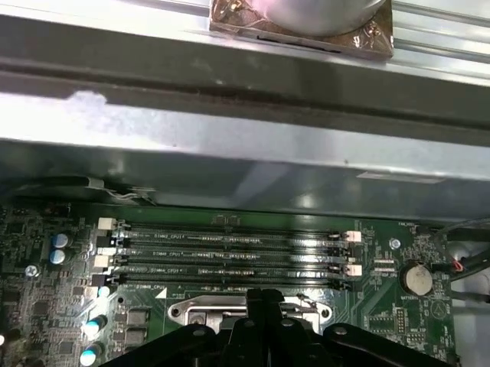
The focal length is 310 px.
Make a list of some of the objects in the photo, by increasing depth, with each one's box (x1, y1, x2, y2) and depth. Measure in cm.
silver round object: [49, 249, 66, 265]; 16.7 cm
silver round object: [51, 233, 70, 248]; 16.9 cm
silver round object: [24, 265, 40, 278]; 17.1 cm
green motherboard: [0, 202, 456, 367]; 17.4 cm
silver round object: [189, 316, 204, 325]; 17.5 cm
silver round object: [405, 265, 433, 296]; 20.3 cm
silver round object: [389, 238, 401, 250]; 21.1 cm
brown square box: [210, 0, 394, 60]; 25.6 cm

